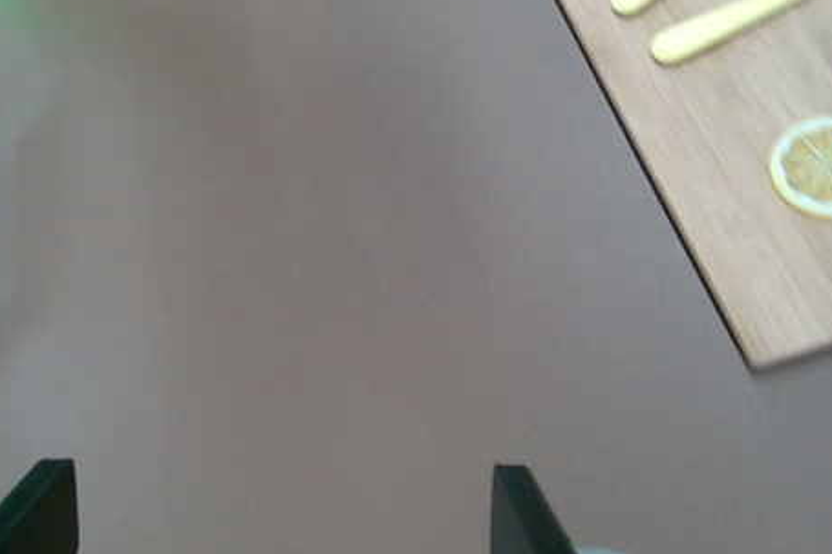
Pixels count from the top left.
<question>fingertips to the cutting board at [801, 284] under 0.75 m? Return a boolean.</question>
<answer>true</answer>
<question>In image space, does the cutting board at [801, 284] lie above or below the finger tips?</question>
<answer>above</answer>
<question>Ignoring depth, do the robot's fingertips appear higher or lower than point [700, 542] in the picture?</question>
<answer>higher</answer>
